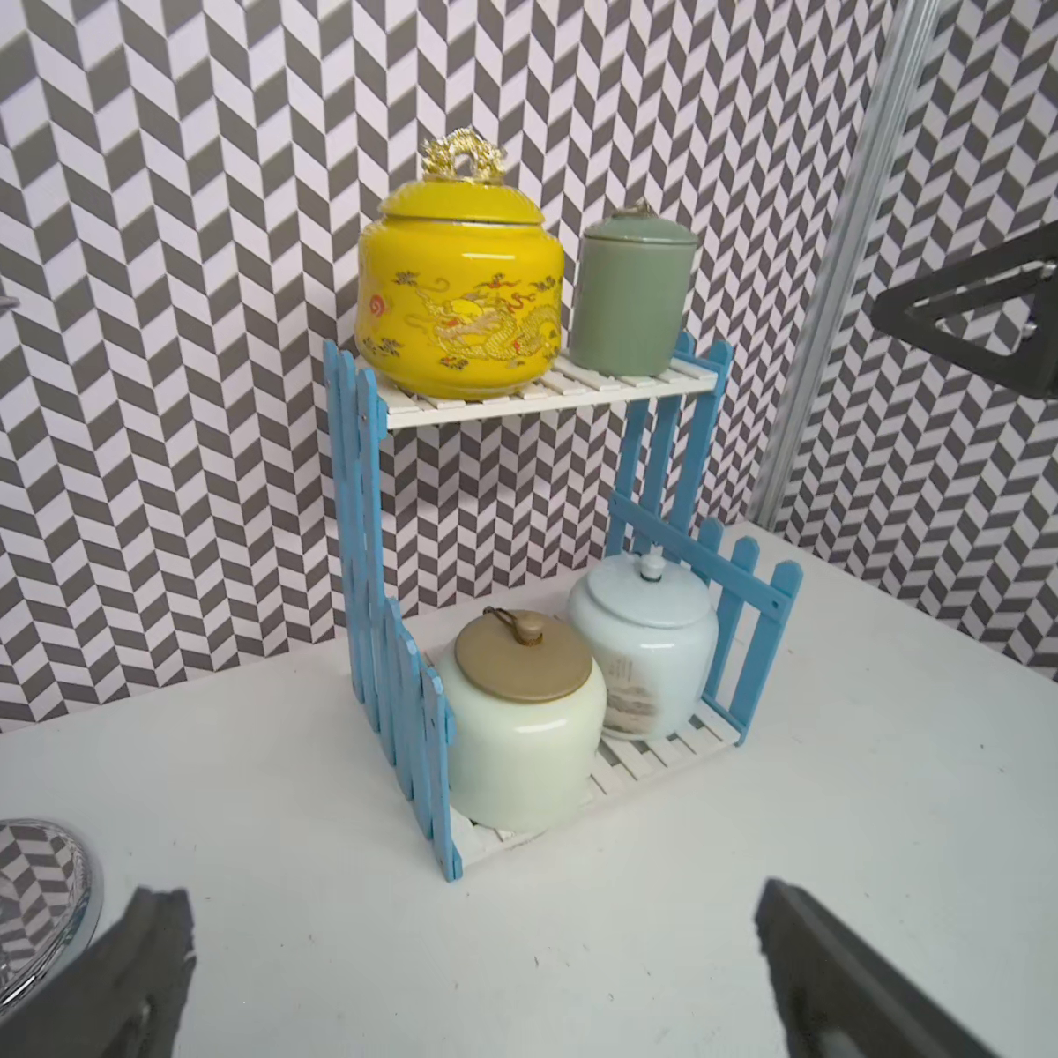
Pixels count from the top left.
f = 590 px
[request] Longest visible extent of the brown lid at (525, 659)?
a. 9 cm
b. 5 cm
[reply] a. 9 cm
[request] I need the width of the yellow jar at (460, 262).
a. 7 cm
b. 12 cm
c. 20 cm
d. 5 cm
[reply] b. 12 cm
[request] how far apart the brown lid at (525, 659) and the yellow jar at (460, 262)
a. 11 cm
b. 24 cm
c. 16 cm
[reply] b. 24 cm
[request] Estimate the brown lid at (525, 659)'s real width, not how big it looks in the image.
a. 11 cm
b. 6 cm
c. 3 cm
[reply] b. 6 cm
